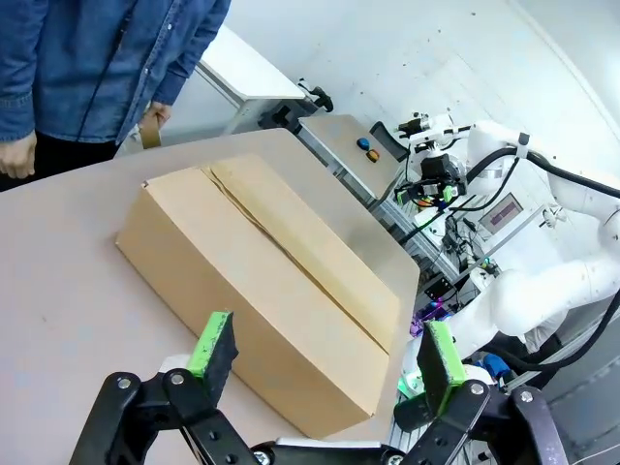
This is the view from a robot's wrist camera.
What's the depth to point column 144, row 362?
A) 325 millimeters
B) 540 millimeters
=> A
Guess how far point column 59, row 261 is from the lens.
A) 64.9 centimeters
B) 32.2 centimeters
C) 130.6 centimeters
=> B
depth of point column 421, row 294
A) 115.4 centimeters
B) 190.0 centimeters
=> B
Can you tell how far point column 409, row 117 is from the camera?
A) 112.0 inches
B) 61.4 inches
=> A
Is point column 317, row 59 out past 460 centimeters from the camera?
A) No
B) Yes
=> A
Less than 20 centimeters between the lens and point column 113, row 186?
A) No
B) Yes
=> A
